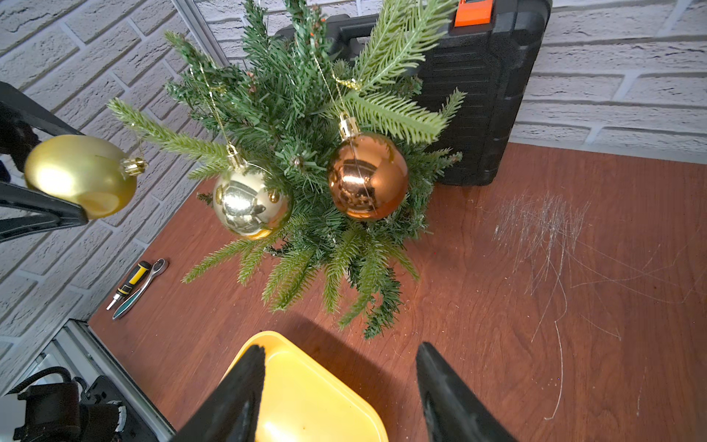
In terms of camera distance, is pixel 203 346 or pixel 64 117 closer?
pixel 203 346

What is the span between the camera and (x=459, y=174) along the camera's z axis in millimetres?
457

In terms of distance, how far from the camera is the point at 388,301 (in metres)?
0.263

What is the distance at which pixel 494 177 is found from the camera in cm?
47.3

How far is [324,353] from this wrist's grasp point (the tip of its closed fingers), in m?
0.347

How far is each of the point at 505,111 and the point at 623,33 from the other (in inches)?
8.92

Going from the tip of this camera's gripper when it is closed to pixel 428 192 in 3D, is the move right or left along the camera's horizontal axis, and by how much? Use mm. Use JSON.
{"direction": "right", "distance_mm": 85}

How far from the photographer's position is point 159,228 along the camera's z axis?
0.735 metres

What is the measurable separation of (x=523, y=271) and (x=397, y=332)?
0.706ft

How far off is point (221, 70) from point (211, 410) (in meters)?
0.158

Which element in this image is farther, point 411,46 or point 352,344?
point 352,344

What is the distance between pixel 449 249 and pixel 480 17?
304mm

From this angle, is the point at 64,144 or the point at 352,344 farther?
the point at 352,344

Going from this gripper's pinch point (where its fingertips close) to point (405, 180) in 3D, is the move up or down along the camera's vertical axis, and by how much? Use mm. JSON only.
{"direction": "up", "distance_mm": 70}

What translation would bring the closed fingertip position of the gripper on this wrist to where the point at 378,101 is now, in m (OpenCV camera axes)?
(0.023, -0.117, 0.059)

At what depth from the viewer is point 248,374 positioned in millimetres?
81

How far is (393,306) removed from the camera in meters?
0.262

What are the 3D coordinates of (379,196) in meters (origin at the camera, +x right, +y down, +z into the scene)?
(0.020, -0.010, 0.134)

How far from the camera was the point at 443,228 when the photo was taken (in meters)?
0.452

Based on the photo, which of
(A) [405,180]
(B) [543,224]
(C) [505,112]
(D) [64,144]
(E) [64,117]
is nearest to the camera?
(A) [405,180]

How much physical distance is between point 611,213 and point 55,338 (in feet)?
3.732

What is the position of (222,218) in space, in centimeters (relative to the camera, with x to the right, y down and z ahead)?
(-8.5, 0.1, 17.8)

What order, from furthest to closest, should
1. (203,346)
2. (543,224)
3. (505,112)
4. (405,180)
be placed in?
(203,346), (543,224), (505,112), (405,180)

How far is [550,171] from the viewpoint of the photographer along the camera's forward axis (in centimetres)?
45.2

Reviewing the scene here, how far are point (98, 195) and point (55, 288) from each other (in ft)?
2.139

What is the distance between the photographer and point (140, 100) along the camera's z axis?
629mm

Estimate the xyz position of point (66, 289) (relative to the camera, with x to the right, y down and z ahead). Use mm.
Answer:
(-647, 160, 585)
